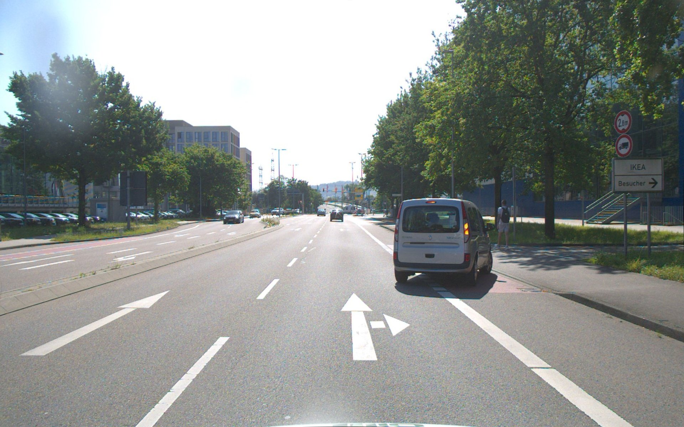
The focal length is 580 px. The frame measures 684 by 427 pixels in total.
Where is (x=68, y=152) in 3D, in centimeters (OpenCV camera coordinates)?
(-2245, -443, 4619)

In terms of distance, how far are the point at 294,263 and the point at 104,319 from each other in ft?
29.6

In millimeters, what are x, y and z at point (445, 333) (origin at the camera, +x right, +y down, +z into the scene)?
(1242, 1497, 7305)

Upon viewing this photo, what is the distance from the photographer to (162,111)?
50.9 meters

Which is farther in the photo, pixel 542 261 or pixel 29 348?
pixel 542 261

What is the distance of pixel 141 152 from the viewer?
158 feet

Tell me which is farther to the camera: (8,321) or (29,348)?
(8,321)

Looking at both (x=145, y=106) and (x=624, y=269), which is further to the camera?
(x=145, y=106)

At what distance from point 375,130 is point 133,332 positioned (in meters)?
67.4

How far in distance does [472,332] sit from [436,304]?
2.25m

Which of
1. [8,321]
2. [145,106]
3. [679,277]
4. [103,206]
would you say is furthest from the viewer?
[103,206]

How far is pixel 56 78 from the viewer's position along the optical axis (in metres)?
49.1

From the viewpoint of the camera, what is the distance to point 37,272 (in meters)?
14.8

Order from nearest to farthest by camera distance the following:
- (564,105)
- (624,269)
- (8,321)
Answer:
(8,321)
(624,269)
(564,105)

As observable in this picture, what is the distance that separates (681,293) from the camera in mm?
9861

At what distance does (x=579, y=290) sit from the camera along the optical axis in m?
10.7

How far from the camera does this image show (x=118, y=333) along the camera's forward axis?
23.2 ft

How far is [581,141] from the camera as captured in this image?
32.0 metres

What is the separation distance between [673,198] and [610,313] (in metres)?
39.2

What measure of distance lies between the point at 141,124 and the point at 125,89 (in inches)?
205

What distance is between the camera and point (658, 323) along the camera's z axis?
7722 mm

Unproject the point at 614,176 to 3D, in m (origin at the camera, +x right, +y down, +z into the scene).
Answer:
(7.05, -0.84, 15.19)

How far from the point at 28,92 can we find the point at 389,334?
49.2 m
